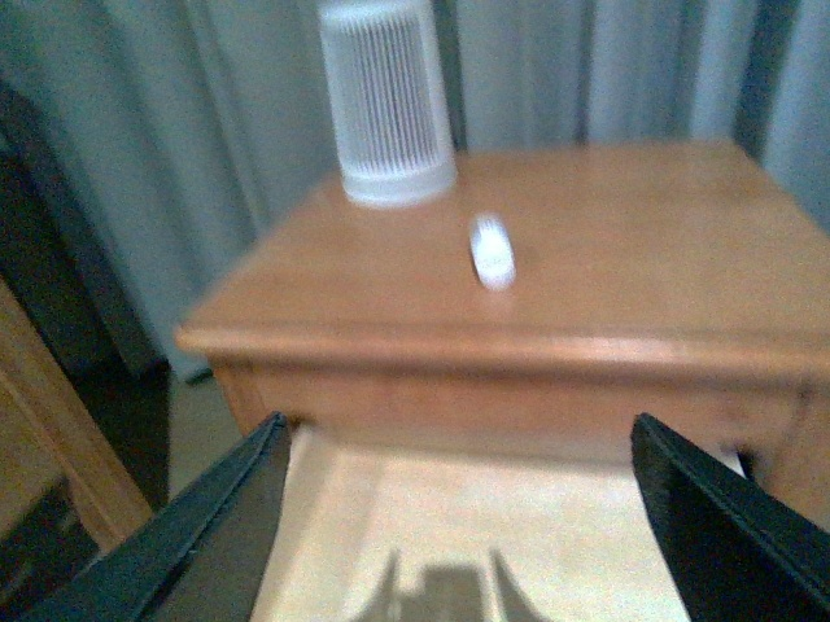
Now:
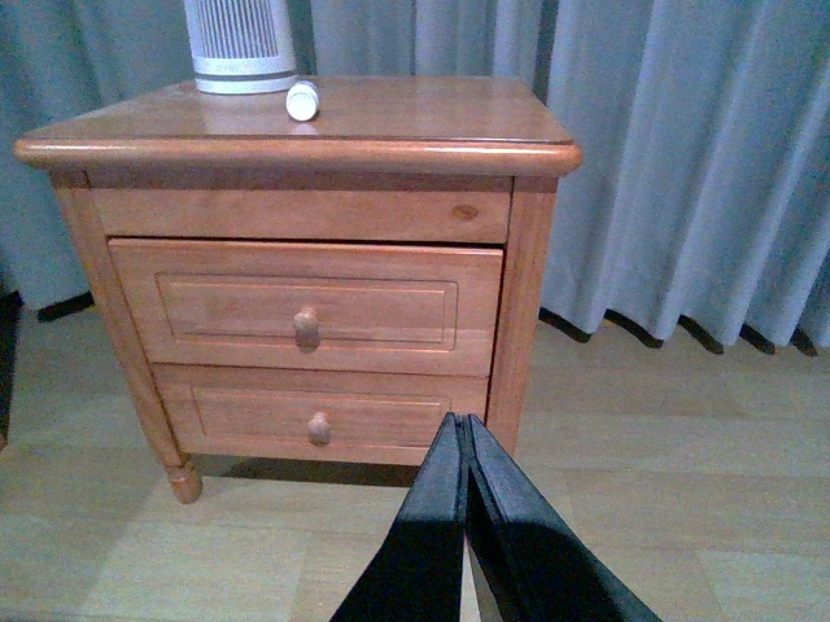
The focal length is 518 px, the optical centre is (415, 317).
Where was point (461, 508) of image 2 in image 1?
on the gripper
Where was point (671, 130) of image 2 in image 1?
out of view
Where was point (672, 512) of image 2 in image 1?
out of view
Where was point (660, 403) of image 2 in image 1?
out of view
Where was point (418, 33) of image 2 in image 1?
[592, 85]
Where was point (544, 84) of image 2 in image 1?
[757, 131]
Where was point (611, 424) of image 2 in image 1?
out of view
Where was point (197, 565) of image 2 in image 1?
out of view
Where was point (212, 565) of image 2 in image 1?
out of view
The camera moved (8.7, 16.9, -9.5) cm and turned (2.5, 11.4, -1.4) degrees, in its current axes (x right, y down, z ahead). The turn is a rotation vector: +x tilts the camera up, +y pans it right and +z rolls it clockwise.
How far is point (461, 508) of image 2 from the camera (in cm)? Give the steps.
Same point in image 1: it moves with the camera, so can't triangulate
Estimated depth ≈ 7.4 cm
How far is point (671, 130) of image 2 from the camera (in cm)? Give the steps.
Same point in image 1: out of view, so can't triangulate
Estimated depth ≈ 81.3 cm
